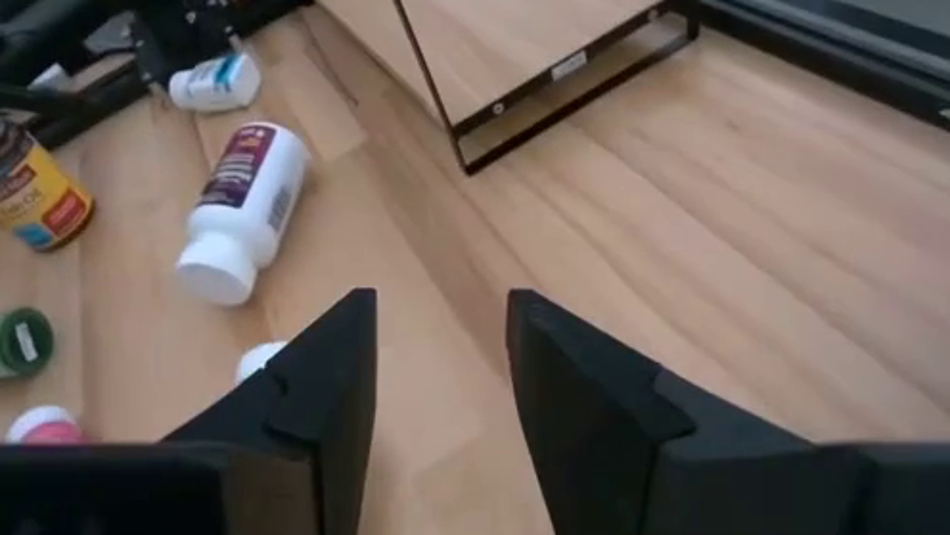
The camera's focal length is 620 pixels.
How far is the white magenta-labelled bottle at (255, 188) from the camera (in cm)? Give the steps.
Physical size ≈ 13.5 cm
Opposite edges: (201, 297), (285, 129)
Size in the image = √((285 − 201)² + (297 − 129)²) = 188 px
Depth = focal length × physical size ÷ size in the image = 620 × 13.5 ÷ 188 = 44.5 cm
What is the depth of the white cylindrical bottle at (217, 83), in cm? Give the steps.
Physical size ≈ 9.5 cm
Opposite edges: (169, 93), (259, 75)
Size in the image = √((259 − 169)² + (93 − 75)²) = 92 px
Depth = focal length × physical size ÷ size in the image = 620 × 9.5 ÷ 92 = 64.0 cm
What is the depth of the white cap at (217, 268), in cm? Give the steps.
Physical size ≈ 4.9 cm
Opposite edges: (183, 251), (251, 285)
Size in the image = √((251 − 183)² + (285 − 251)²) = 76 px
Depth = focal length × physical size ÷ size in the image = 620 × 4.9 ÷ 76 = 40.0 cm
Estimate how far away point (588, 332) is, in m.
0.09
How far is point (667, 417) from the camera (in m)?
0.06
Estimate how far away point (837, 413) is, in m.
0.26
